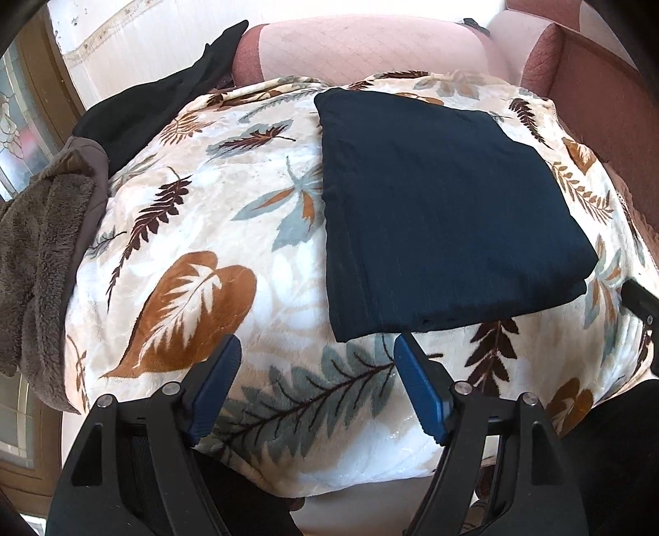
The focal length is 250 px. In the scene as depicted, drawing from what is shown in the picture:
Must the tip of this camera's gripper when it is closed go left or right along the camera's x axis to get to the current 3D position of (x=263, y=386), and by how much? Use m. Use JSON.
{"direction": "left", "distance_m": 0.040}

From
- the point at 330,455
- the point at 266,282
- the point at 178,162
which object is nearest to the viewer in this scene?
the point at 330,455

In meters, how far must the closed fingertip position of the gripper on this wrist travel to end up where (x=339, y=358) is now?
0.053

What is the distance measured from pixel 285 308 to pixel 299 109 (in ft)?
1.253

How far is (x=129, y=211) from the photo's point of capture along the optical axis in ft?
0.891

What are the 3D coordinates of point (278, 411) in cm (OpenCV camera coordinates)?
(-2.8, 9.9, 16.1)

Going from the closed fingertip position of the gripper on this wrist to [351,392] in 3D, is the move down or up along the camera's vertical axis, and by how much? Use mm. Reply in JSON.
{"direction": "down", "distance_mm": 49}

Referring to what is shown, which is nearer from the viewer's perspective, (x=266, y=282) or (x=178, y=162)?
(x=266, y=282)

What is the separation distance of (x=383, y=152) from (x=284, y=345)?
0.204m

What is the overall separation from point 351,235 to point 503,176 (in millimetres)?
164

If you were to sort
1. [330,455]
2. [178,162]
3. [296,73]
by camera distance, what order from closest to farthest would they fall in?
[330,455], [178,162], [296,73]

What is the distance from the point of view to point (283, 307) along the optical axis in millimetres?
194

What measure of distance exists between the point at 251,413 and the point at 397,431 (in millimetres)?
106

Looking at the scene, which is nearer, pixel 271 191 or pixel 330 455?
pixel 330 455

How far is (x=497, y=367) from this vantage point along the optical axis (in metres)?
0.150

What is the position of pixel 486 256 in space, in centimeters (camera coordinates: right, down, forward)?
(11.6, -1.1, 14.9)

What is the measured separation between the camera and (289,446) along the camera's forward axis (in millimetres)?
152

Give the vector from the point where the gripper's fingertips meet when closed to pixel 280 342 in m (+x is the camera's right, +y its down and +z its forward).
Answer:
(-0.028, 0.016, 0.050)

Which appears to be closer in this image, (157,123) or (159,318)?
(159,318)

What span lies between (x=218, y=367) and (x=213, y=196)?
22.7 centimetres

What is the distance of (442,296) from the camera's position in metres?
0.144

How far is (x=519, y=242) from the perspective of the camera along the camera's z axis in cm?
14.8

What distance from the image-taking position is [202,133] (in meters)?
0.391

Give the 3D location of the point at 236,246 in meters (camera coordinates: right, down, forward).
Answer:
(-0.075, -0.023, 0.223)

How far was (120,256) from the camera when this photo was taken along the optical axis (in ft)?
0.772

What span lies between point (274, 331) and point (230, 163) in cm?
23.6

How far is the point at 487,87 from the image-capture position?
0.405m
